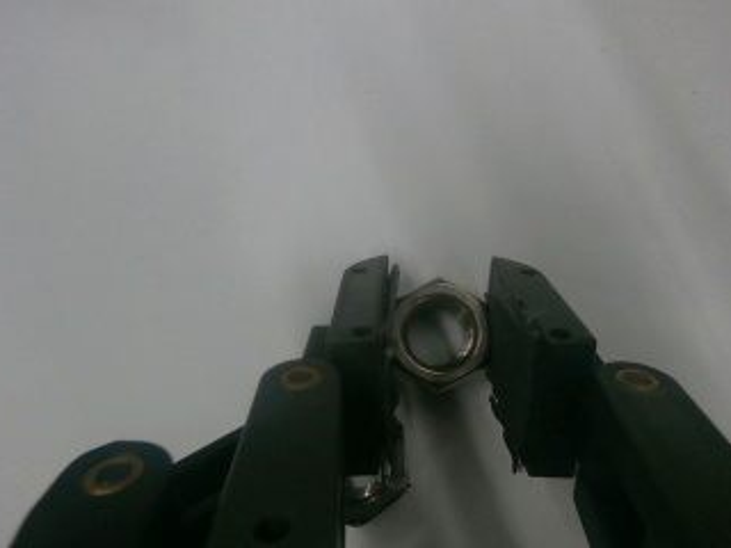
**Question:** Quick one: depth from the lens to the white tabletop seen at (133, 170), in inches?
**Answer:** 5.0 inches

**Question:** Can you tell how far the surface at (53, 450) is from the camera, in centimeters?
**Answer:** 11.3 centimeters

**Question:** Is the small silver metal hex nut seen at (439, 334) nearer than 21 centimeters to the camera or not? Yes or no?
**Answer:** yes

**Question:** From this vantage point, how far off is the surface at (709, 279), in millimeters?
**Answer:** 111 millimeters

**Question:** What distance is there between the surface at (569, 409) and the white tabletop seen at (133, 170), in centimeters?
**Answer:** 11.3 centimeters

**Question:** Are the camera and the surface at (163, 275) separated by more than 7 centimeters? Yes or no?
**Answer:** yes

